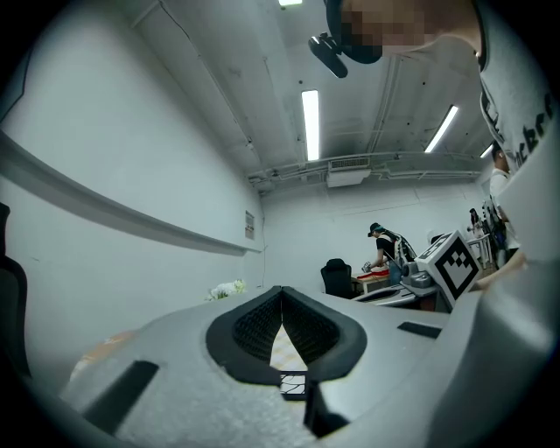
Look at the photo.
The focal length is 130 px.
range the surface at 307,209 to the surface at 338,233: 0.9 m.
range to the surface at 357,260: 2.6 m.
nearest to cam (the surface at 307,209|the surface at 365,158): The surface at 365,158.
nearer to lens (the surface at 389,136 / the surface at 321,112): The surface at 321,112.
direct distance the surface at 260,213–the surface at 389,136: 3.6 m.
distance camera to the surface at 338,233: 2.9 m.
